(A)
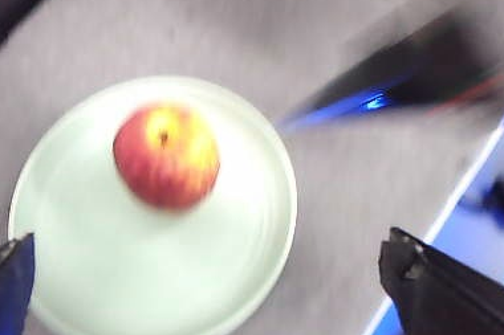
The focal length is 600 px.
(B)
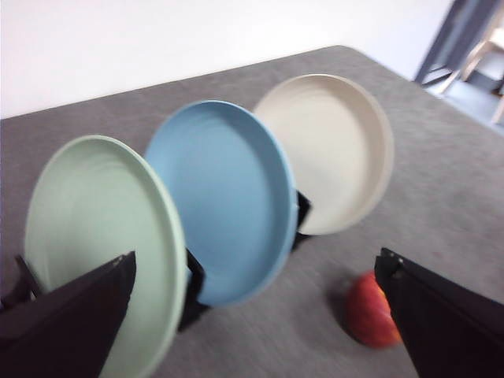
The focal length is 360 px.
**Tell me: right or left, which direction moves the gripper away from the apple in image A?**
right

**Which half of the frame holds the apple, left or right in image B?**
right

